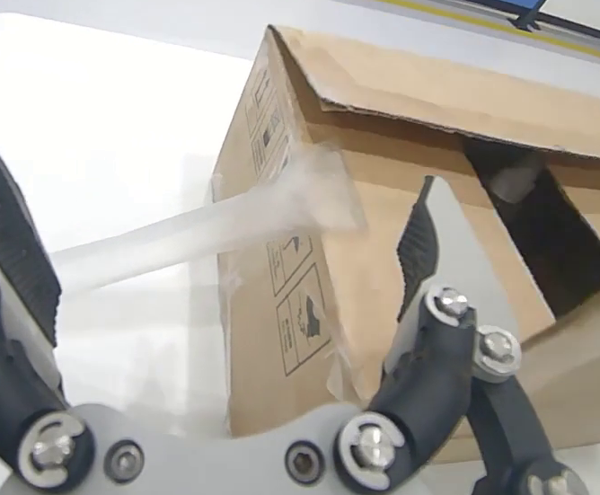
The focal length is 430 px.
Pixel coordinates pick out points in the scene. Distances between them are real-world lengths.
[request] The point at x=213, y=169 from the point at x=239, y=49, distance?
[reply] 56.5 inches
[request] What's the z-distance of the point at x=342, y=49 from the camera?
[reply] 10.2 inches
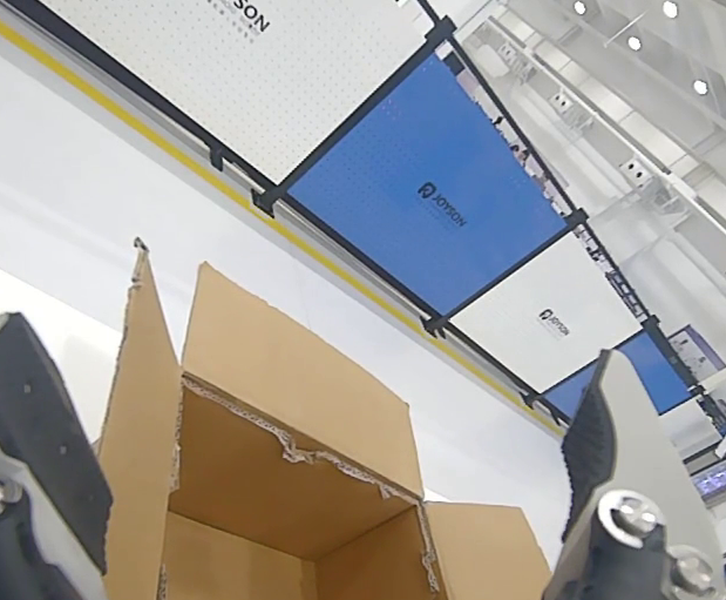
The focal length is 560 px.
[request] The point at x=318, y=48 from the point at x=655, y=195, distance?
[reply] 210.3 inches
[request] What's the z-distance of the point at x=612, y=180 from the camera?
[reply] 253.7 inches
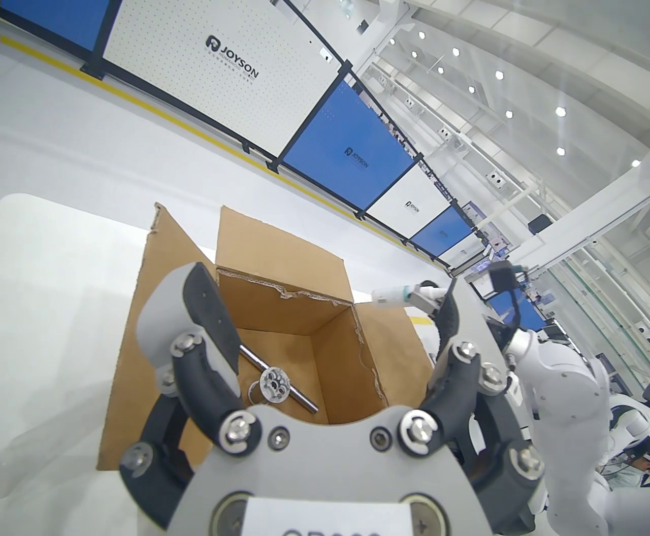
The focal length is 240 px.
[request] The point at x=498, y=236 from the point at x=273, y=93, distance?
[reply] 213.5 inches
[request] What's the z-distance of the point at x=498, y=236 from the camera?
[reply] 208.7 inches
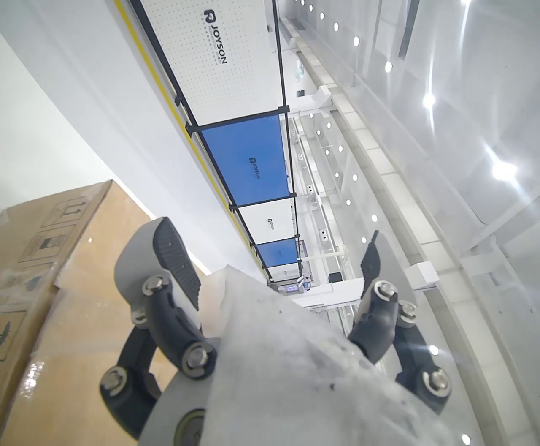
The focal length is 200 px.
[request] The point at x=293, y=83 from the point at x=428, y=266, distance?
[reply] 258.2 inches
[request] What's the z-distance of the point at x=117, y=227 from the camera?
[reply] 7.9 inches
